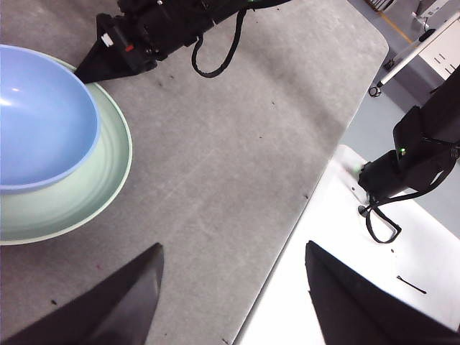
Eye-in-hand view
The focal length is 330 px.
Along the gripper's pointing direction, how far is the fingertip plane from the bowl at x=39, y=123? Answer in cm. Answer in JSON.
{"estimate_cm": 20.2}
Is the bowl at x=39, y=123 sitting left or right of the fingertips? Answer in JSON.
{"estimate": "left"}
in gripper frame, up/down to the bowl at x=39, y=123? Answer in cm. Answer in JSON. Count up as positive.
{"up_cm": 0.6}
